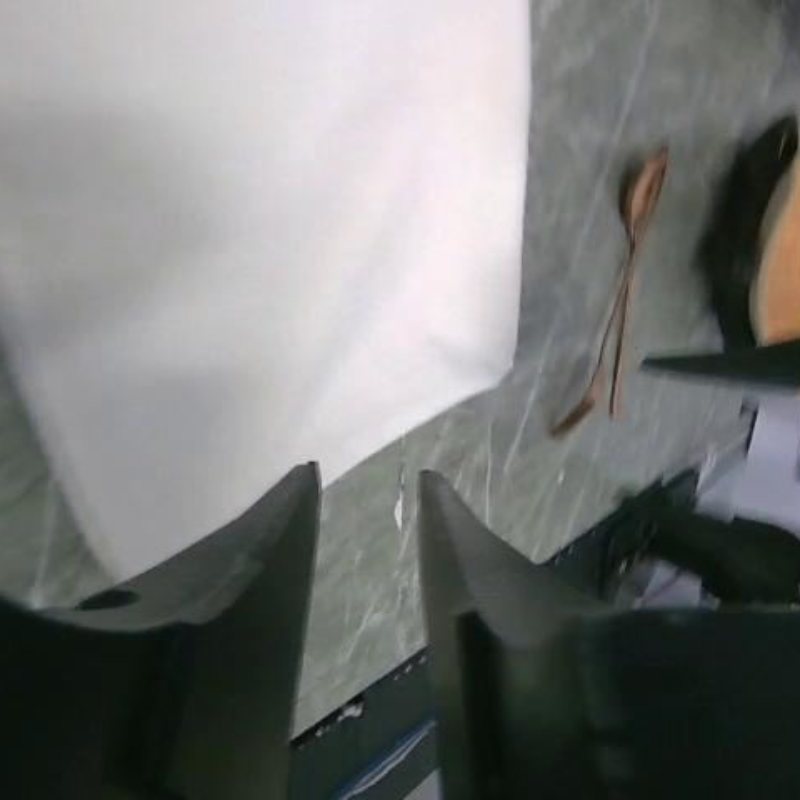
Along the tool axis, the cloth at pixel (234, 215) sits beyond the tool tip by 4.7 in.
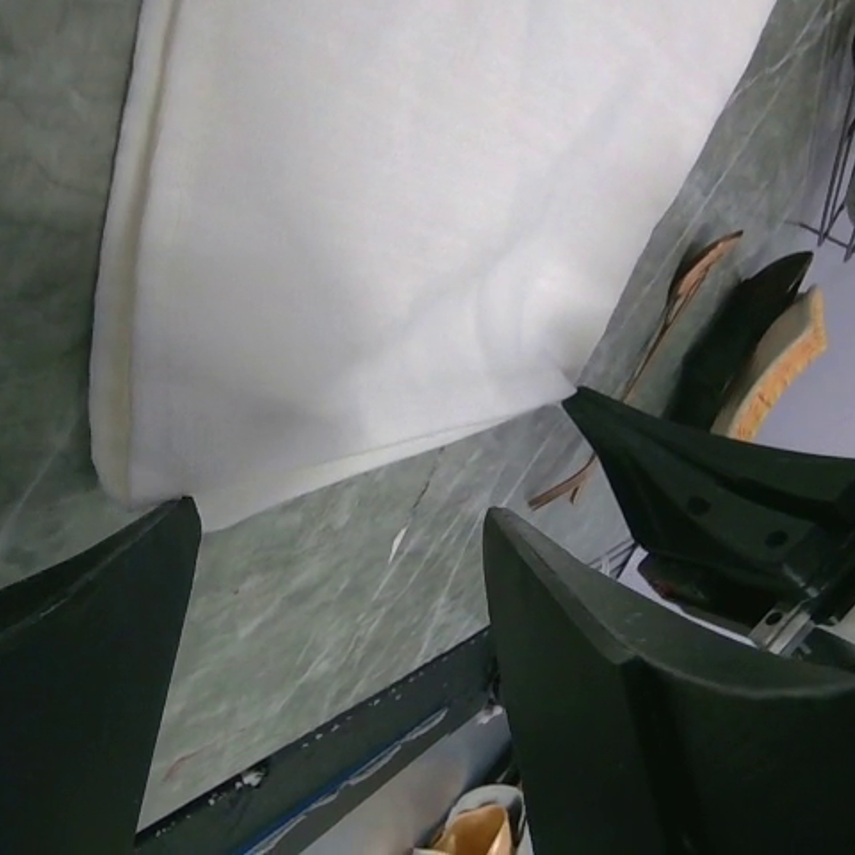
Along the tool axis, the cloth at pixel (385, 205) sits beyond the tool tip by 3.0 in.
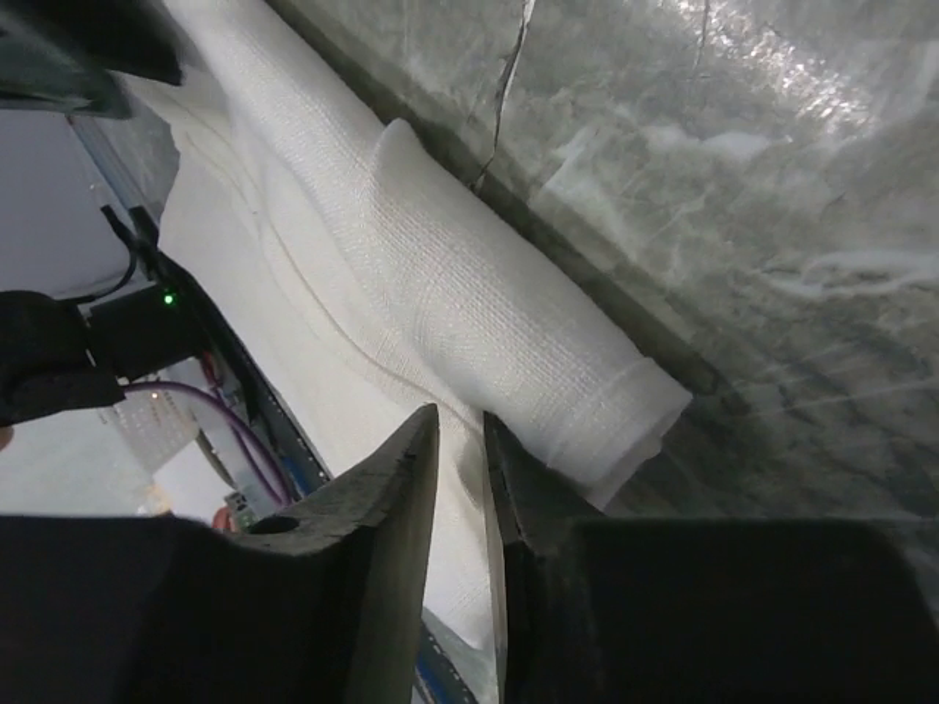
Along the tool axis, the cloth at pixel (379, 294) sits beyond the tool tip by 0.6 in.
